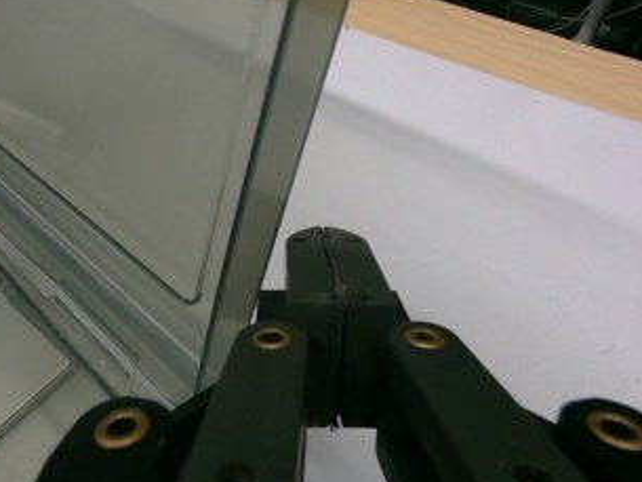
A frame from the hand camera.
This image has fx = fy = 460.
From the look of it, the surface at column 443, row 15 is 30.4 centimeters from the camera.
In the real scene, the surface at column 596, row 17 and the surface at column 485, row 276 are separated by 151.1 centimeters, point to point.
The surface at column 367, row 472 sits 11.9 centimeters from the camera.
From the look of it, the surface at column 624, row 91 is 25.6 centimeters from the camera.
The image puts the surface at column 485, row 276 at a depth of 15.5 centimeters.
